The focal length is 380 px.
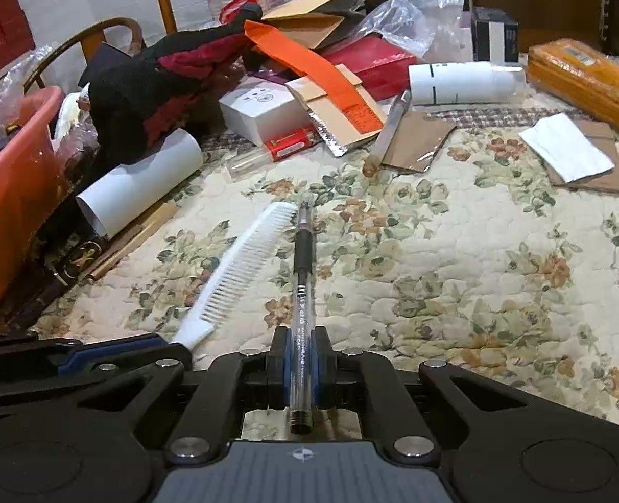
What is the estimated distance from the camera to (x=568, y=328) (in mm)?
145

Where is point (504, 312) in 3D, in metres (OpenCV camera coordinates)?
(0.091, 0.029, 0.161)

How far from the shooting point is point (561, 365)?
13.5 centimetres

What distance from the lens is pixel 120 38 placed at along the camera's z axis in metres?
1.172

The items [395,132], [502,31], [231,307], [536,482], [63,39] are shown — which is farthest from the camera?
[63,39]

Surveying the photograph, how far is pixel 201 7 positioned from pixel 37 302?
1.307m

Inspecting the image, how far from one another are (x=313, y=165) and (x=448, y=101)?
129 mm

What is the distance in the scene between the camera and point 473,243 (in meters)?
0.193

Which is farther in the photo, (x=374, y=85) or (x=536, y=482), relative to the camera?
(x=374, y=85)

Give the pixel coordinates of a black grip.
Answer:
(302,270)

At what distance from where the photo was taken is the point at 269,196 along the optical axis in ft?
0.851

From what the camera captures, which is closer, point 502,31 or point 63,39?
point 502,31

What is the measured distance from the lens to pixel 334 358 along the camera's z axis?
0.103 meters

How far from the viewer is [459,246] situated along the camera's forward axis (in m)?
0.194

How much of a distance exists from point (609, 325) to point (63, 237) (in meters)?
0.342

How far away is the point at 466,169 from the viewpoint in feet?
0.767

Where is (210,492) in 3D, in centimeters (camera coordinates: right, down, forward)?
(-1.4, 3.5, 4.6)

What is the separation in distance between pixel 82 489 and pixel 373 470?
0.044 metres
